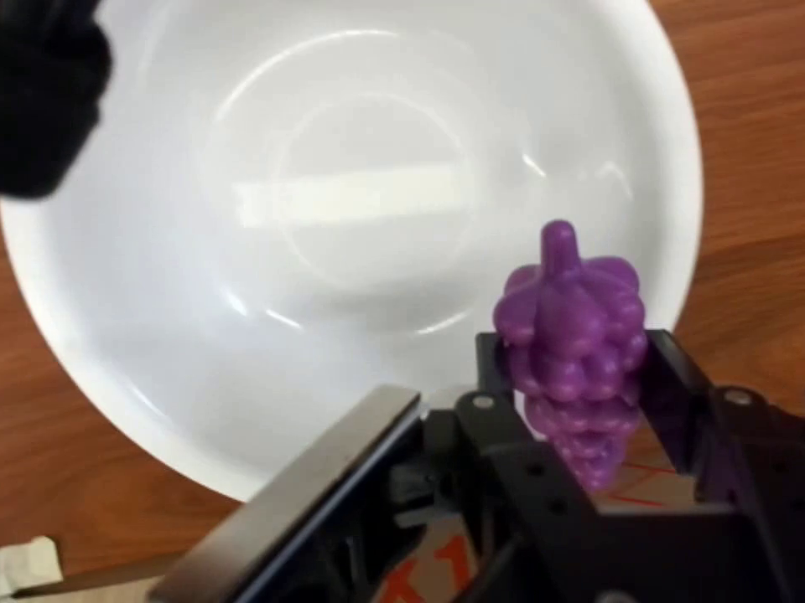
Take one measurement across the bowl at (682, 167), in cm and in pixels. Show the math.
True size: about 20.7 cm
Opposite edges: (7, 250), (698, 250)
Apparent size = 698 - 7 = 691 px
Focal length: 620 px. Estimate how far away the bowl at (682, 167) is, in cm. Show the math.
Depth = focal length * true size / apparent size = 620 * 20.7 / 691 = 18.6 cm
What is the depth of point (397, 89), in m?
0.233
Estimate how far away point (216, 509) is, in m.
0.290
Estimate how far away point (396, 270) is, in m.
0.255
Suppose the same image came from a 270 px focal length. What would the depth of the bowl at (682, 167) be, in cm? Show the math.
Depth = focal length * true size / apparent size = 270 * 20.7 / 691 = 8.1 cm
